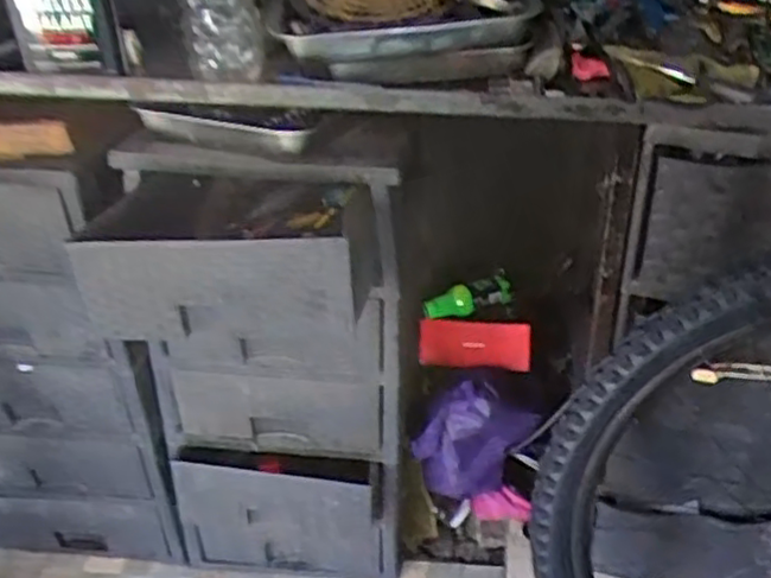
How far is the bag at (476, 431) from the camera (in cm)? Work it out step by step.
Opposite edges: (499, 391), (435, 493)
Actual span ≈ 20.1 cm
Apparent span = √((499 − 435)² + (493 − 391)²) = 120 px
Focal length ≈ 810 px
Depth = focal length × actual span / apparent span = 810 × 20.1 / 120 = 135.7 cm
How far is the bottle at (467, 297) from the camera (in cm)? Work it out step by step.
Opposite edges: (423, 312), (511, 285)
Actual span ≈ 17.3 cm
Apparent span = √((511 − 423)² + (312 − 285)²) = 92 px
Depth = focal length × actual span / apparent span = 810 × 17.3 / 92 = 152.3 cm
